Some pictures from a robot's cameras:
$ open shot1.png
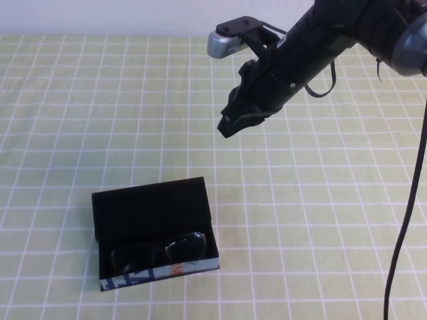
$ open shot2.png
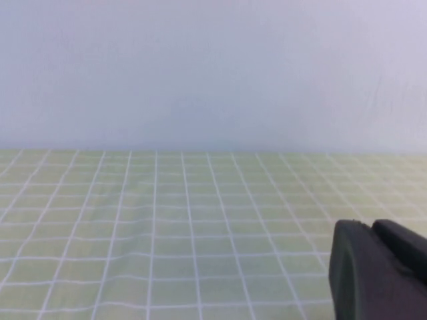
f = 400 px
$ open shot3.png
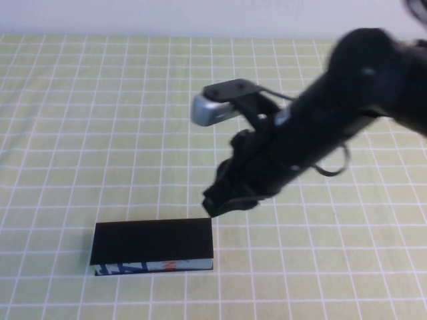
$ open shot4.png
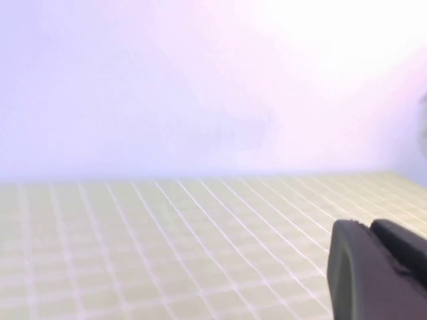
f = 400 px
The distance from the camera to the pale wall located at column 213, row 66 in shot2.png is 72.8 cm.
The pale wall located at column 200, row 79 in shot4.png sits 76.5 cm from the camera.
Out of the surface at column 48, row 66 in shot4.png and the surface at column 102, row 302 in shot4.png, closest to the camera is the surface at column 102, row 302 in shot4.png.
